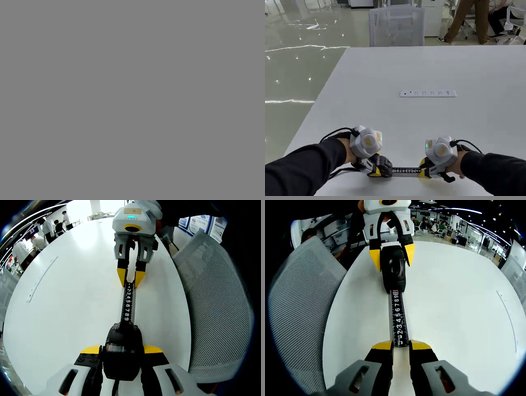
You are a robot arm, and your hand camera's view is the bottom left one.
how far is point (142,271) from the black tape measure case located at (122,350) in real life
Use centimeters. About 16.3 centimeters apart.
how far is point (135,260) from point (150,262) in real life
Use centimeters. About 5.0 centimeters apart.
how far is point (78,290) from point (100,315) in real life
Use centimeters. About 10.2 centimeters apart.
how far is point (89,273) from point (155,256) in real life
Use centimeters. About 24.1 centimeters apart.
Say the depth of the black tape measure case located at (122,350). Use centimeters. 7.6 centimeters.
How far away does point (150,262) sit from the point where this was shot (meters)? About 0.259 meters.
